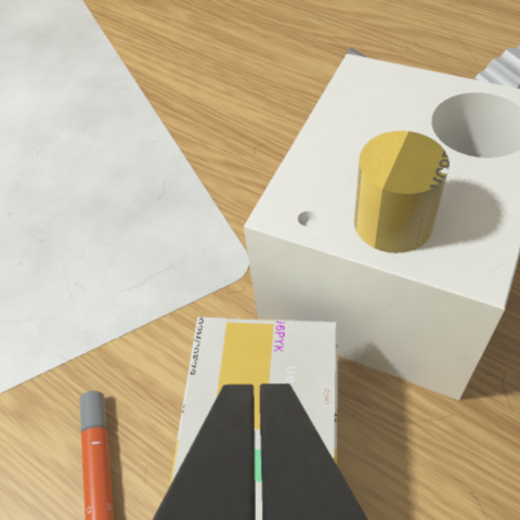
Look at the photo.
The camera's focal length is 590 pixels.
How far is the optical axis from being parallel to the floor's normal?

36 degrees

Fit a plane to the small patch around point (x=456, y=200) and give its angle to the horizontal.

0 degrees

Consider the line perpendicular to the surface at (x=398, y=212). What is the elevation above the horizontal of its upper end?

0 degrees

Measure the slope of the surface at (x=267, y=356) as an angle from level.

0 degrees

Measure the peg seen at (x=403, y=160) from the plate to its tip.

3 cm

